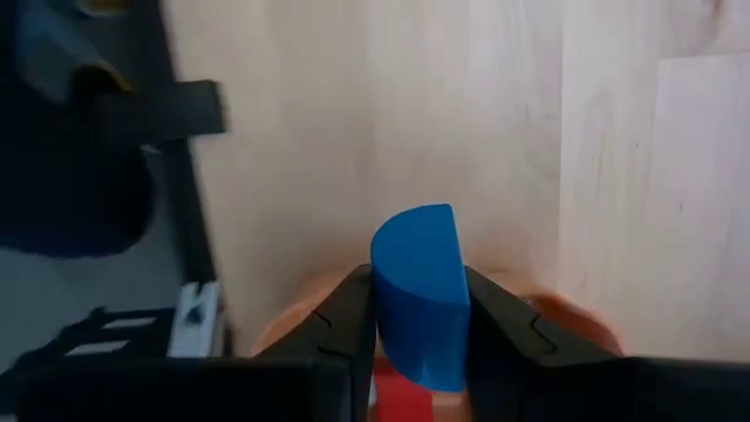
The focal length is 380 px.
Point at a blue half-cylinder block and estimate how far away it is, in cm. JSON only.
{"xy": [418, 292], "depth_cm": 7.9}
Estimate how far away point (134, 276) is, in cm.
20.9
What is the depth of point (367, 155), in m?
0.195
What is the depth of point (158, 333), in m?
0.216
